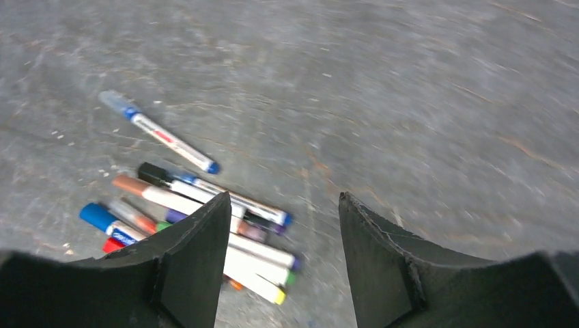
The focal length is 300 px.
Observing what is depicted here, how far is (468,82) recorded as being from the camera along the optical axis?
0.905 ft

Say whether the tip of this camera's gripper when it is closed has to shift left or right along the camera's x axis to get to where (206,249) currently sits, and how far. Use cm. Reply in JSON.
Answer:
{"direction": "left", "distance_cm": 2.7}

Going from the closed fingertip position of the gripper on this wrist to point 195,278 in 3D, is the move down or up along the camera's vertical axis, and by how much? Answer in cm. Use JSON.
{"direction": "down", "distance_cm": 1.8}

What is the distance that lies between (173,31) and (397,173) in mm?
257

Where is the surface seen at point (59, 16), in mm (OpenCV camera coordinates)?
(-233, -152, 298)

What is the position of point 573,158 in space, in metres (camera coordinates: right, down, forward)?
(0.258, -0.006, 0.265)

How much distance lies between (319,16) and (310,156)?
5.43 inches

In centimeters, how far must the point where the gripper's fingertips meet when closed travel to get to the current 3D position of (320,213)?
12.6

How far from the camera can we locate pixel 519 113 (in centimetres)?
27.1

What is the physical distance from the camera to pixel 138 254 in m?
0.07

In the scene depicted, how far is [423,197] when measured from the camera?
267mm

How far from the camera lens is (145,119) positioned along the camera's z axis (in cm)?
27.3

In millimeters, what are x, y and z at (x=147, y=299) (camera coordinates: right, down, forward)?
(-29, 28, 60)

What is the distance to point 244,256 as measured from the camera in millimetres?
257

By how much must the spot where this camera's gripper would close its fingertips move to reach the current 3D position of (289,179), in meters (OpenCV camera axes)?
(0.003, -0.004, 0.123)

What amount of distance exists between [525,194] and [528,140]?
5.0 cm

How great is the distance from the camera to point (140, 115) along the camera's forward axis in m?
0.27

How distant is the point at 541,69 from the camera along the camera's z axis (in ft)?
0.90

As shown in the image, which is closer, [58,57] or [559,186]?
[559,186]

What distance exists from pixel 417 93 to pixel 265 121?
0.14m

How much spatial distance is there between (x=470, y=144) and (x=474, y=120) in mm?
23

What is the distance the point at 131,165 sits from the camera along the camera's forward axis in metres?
0.28

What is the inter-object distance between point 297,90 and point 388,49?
0.315 feet

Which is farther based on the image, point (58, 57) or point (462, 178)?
point (58, 57)
